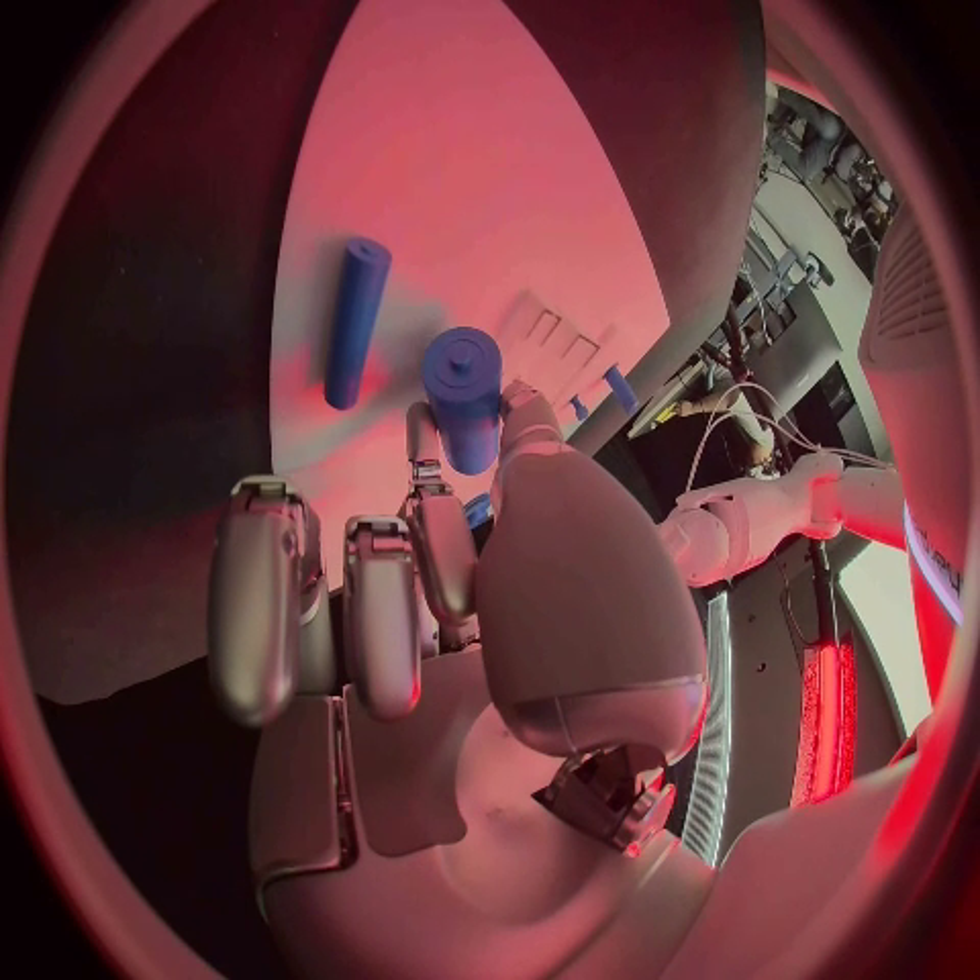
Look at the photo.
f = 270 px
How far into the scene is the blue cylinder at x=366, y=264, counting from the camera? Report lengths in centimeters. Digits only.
6.0
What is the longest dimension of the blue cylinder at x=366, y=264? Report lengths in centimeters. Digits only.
4.7
